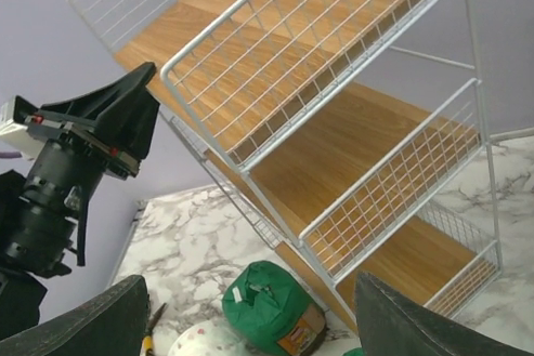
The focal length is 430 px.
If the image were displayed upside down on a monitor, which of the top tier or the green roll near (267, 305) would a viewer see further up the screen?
The green roll
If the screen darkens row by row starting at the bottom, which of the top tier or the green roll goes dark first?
The green roll
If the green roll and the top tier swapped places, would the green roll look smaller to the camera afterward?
No
